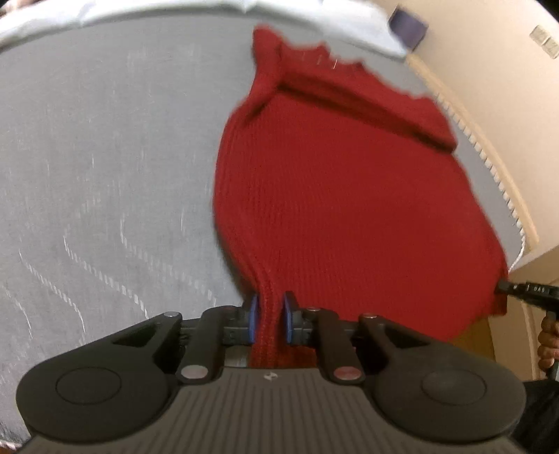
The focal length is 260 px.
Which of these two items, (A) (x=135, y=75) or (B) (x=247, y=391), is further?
(A) (x=135, y=75)

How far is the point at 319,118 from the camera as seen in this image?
1.080 feet

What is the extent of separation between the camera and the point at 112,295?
0.545 feet

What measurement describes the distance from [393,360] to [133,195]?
0.226 meters

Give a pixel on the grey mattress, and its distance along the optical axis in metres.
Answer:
(105,140), 0.222 metres

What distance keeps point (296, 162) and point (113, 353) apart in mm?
253

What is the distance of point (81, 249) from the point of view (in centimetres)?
17.0

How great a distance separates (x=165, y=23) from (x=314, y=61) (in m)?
0.342

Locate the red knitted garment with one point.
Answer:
[332, 210]

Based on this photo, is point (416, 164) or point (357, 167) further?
point (416, 164)

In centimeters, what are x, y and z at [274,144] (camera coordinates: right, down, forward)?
(0.0, -10.0, 27.9)

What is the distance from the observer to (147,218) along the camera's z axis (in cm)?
20.2

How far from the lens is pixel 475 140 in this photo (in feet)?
2.135

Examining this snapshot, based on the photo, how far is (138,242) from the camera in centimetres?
19.1

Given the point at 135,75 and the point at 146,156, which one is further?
the point at 135,75

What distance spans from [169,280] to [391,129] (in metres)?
0.406

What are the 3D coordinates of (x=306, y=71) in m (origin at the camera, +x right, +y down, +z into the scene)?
(0.047, -0.238, 0.328)

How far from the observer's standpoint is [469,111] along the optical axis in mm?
923

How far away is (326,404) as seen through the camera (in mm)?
50
